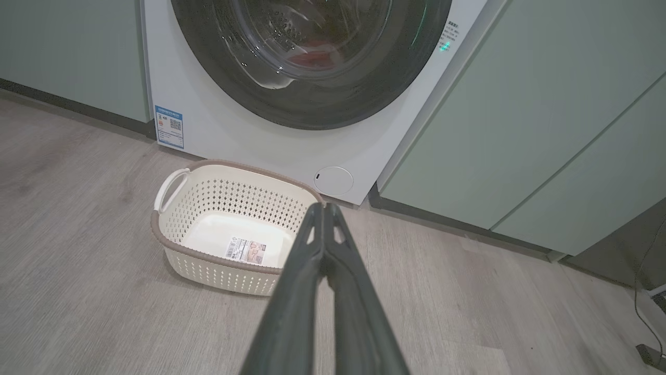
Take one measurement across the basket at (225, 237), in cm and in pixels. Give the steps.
Physical size ≈ 25.2 cm
Endpoints: (209, 285), (250, 167)
Size in the image = √((250 − 209)² + (285 − 167)²) = 125 px
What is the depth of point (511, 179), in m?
0.703
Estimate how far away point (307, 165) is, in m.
0.703
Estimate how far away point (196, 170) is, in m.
0.529
